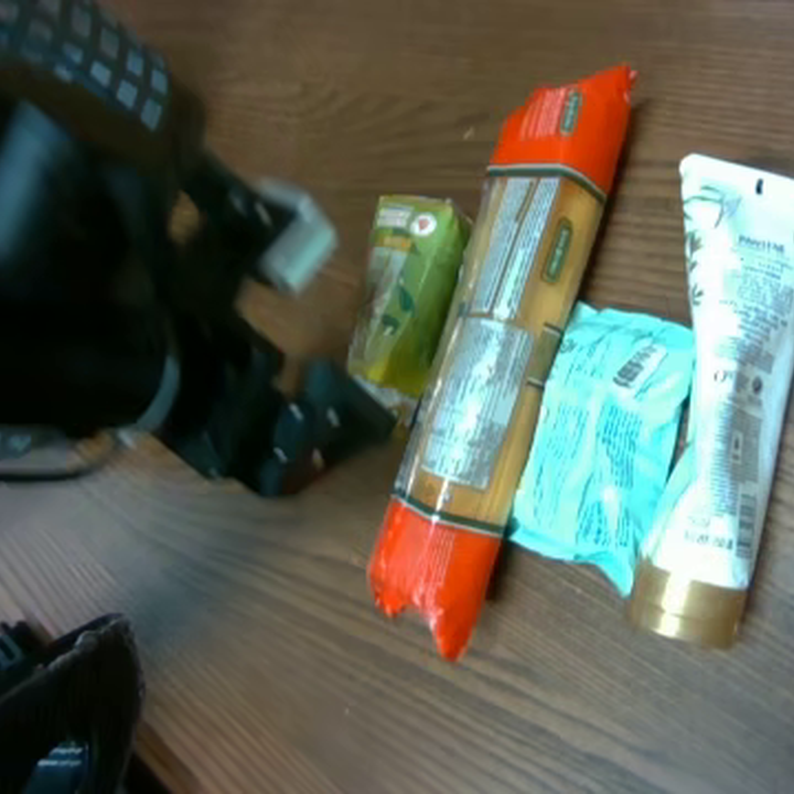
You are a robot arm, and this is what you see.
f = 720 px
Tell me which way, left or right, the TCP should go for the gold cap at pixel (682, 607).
right
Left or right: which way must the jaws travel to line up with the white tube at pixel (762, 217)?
right
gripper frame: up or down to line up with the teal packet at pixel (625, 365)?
down
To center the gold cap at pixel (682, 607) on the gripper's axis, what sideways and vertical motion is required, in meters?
right 0.080, down 0.127
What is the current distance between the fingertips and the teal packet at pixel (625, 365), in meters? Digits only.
0.256
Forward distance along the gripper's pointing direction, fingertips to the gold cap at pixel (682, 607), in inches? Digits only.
6.1
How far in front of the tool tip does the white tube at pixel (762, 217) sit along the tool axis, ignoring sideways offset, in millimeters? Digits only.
254
